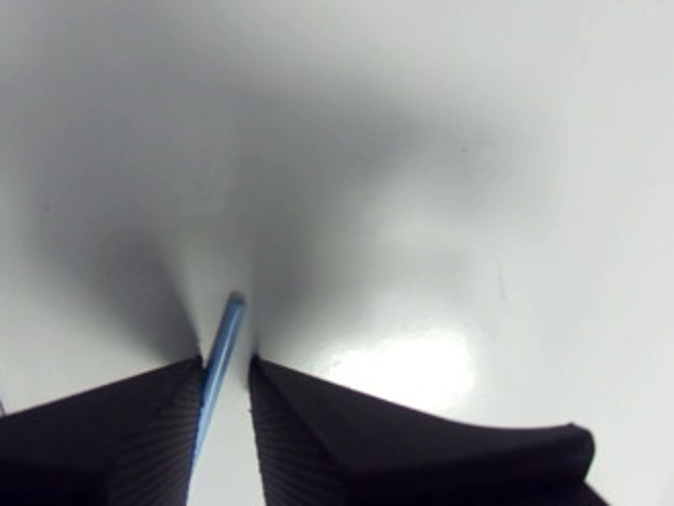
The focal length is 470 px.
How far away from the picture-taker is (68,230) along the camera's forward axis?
0.328 feet

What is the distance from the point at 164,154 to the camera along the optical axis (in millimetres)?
99

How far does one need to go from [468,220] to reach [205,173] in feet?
0.206

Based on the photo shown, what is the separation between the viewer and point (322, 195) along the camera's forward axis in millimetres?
105

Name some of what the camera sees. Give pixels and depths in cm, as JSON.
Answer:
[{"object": "thin blue utensil", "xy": [220, 343], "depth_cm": 10.9}]

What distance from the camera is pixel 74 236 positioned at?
3.96 inches

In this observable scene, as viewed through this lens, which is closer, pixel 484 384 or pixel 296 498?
pixel 296 498

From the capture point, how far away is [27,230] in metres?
0.099

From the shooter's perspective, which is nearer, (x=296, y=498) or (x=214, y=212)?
(x=296, y=498)

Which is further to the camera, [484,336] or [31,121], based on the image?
[484,336]

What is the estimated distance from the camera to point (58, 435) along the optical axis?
0.147 ft

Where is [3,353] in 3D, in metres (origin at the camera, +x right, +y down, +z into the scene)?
(-0.093, 0.030, 0.105)

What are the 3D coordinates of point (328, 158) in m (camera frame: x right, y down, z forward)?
(-0.002, -0.021, 0.103)

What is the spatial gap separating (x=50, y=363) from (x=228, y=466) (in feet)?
0.190

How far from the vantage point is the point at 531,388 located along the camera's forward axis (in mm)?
124

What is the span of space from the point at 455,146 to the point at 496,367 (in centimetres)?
6.0

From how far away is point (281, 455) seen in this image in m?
0.074
